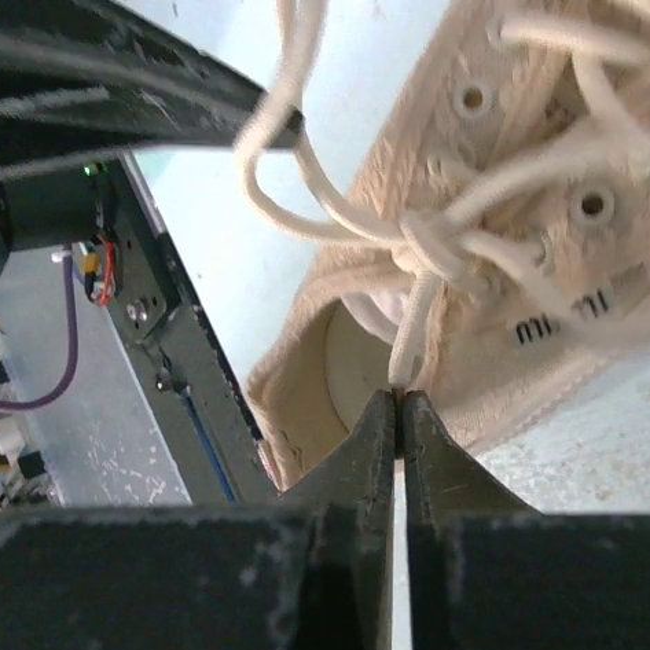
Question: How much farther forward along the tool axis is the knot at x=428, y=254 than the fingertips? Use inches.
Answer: 0.4 in

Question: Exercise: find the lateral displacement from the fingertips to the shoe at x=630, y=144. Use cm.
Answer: right by 4.3 cm

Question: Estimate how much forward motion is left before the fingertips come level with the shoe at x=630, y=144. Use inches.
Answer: 0.6 in

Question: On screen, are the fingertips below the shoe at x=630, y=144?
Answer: yep

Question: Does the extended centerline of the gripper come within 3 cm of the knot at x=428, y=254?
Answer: nope

